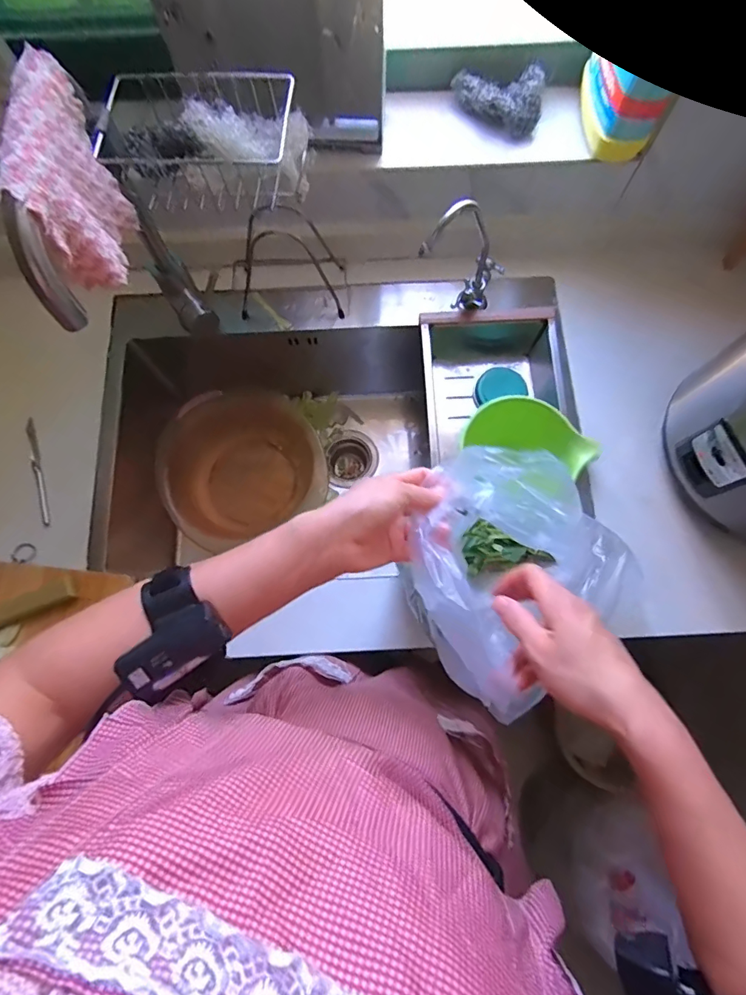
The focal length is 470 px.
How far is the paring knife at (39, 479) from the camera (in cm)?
64.8
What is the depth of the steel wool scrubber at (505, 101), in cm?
60.0
